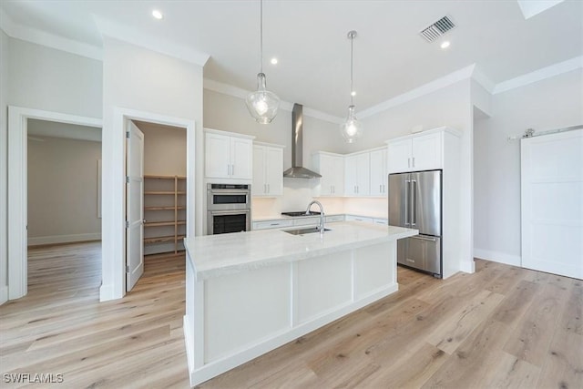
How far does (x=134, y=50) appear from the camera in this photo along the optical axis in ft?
9.37

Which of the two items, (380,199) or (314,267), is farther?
(380,199)

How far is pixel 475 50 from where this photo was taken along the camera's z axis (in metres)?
3.17

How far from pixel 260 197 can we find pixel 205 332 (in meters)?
2.96

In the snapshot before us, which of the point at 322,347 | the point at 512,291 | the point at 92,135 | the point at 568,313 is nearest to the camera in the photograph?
the point at 322,347

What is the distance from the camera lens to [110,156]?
274 cm

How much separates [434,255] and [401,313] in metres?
1.55

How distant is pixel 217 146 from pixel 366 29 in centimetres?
268

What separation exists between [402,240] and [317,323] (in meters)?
2.59

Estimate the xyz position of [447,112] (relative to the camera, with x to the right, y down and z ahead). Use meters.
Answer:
(2.85, -1.50, 3.93)

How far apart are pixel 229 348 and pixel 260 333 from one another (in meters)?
0.27

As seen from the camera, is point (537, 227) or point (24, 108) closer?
point (24, 108)

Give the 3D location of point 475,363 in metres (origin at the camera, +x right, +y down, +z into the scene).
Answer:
(1.46, 1.34, 1.72)

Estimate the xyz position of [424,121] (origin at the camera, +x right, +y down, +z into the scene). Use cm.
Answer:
(265, -145, 428)

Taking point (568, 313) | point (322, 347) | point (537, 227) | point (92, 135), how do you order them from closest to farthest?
1. point (322, 347)
2. point (568, 313)
3. point (537, 227)
4. point (92, 135)

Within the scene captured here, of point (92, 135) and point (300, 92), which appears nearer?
point (300, 92)

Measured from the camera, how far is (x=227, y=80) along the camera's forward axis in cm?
405

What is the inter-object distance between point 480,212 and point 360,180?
248 cm

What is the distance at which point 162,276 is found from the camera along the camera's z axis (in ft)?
11.4

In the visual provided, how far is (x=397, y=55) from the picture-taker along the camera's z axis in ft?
10.8

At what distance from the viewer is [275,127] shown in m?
4.95

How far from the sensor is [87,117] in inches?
118

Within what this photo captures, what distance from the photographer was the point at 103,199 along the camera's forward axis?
271cm
